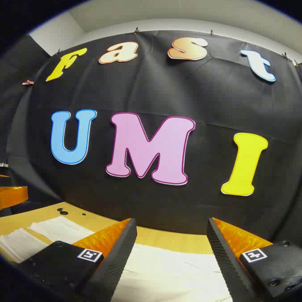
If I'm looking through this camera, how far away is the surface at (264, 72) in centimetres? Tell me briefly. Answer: The depth of the surface at (264, 72) is 43.3 centimeters.
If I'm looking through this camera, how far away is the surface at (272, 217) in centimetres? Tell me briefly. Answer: The depth of the surface at (272, 217) is 46.0 centimeters.
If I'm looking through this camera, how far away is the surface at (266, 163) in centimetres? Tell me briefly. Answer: The depth of the surface at (266, 163) is 46.1 centimeters.
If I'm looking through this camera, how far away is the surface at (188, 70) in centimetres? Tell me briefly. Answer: The depth of the surface at (188, 70) is 53.8 centimeters.
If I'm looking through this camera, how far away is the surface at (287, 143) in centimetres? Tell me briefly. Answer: The depth of the surface at (287, 143) is 42.5 centimeters.
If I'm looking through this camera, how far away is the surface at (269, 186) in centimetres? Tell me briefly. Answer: The depth of the surface at (269, 186) is 46.2 centimeters.
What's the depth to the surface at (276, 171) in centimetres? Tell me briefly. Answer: The range from the camera to the surface at (276, 171) is 44.9 centimeters.
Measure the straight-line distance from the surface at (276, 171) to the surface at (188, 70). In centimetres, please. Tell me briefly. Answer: The estimated distance from the surface at (188, 70) to the surface at (276, 171) is 66.1 centimeters.
